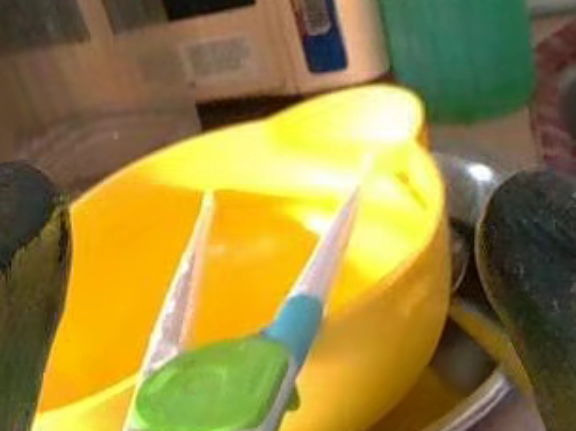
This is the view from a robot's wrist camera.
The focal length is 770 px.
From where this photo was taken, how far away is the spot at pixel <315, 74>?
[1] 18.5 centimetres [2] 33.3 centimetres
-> [2] 33.3 centimetres
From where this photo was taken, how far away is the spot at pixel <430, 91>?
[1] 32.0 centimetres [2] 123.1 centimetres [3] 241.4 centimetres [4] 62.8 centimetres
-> [1] 32.0 centimetres
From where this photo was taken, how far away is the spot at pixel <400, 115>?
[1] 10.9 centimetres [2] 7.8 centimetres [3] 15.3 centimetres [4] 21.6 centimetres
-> [4] 21.6 centimetres
